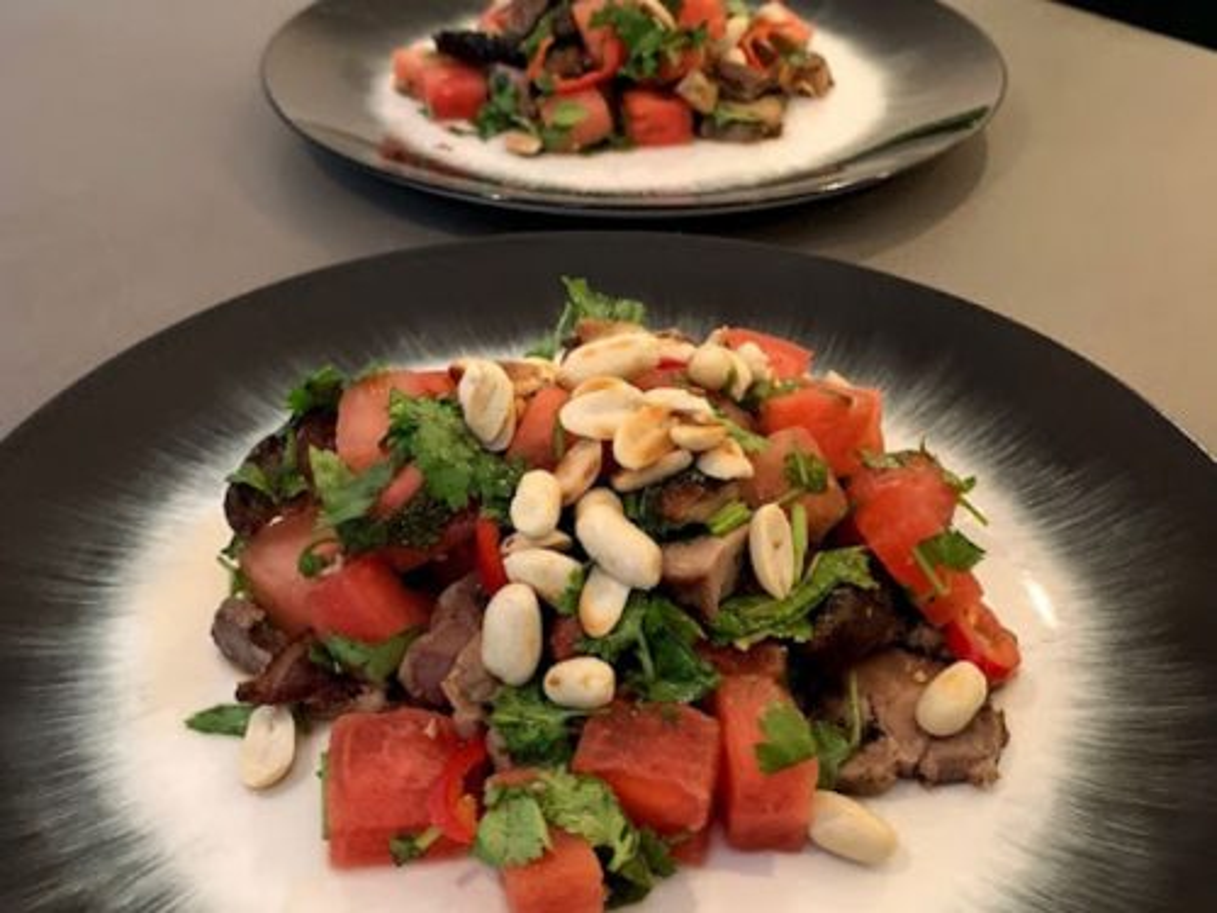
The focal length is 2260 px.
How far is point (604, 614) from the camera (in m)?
0.414
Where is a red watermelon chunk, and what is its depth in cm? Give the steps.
Pixel: (748, 782)
Edges: (738, 675), (777, 848)
Apparent size = sqrt((777 - 738)^2 + (848 - 675)^2) = 177 px
Actual size ≈ 3.2 cm
Distance from the camera = focal length * actual size / apparent size = 2260 * 3.2 / 177 = 40.9 cm
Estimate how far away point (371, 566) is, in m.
0.436
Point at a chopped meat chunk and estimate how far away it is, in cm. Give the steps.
Pixel: (906, 736)
Edges: (826, 702), (996, 770)
Apparent size = sqrt((996 - 826)^2 + (770 - 702)^2) = 183 px
Actual size ≈ 3.4 cm
Distance from the camera = focal length * actual size / apparent size = 2260 * 3.4 / 183 = 42.0 cm
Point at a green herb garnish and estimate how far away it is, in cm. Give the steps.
Pixel: (794, 605)
Edges: (714, 639), (867, 561)
Apparent size = sqrt((867 - 714)^2 + (639 - 561)^2) = 172 px
Actual size ≈ 3.2 cm
Distance from the camera = focal length * actual size / apparent size = 2260 * 3.2 / 172 = 42.0 cm
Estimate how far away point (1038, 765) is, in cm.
41.8
